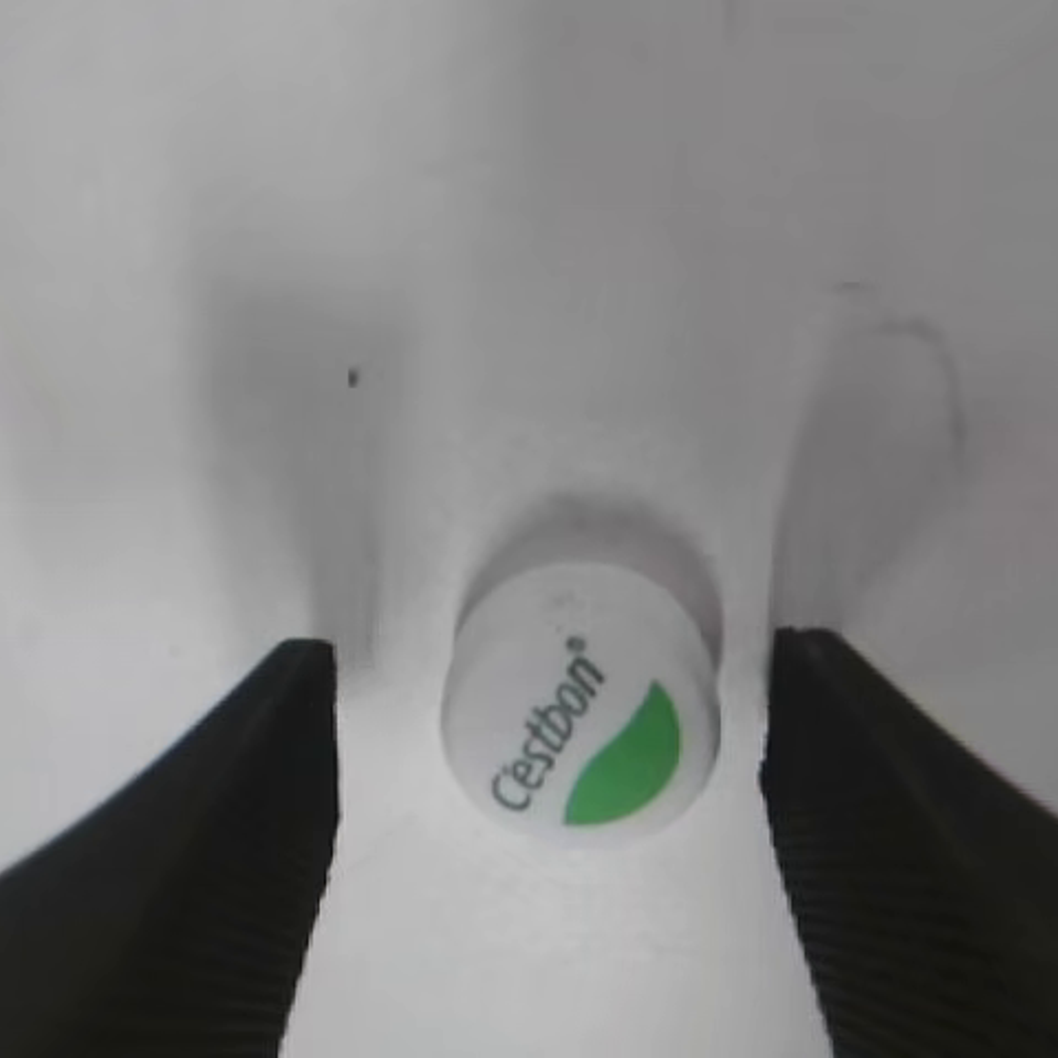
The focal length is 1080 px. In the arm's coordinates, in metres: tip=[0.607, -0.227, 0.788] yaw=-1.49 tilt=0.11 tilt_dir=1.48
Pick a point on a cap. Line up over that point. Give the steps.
Cap: pixel (580, 719)
Spot straight below the gripper: (554, 715)
Error right in the image ≈ 0.003 m
Error up in the image ≈ 0.006 m
Image right, in the arm's axes = (cos(yaw), sin(yaw)) = (cos(-1.49), sin(-1.49)) = (0.081, -0.997)
Image up, in the arm's axes = (-sin(yaw), cos(yaw)) = (0.997, 0.081)
Move = error right × image right + error up × image up = 0.003 × (0.081, -0.997) + 0.006 × (0.997, 0.081) = (0.006, -0.003) m
New position = tip + move = (0.607, -0.227) + (0.006, -0.003) = (0.613, -0.230) m
Length of the move = √(0.006² + (-0.003)²) = 0.007 m
Lined up to begin with (within 0.02 m)? 0.007 < 0.02, so yes
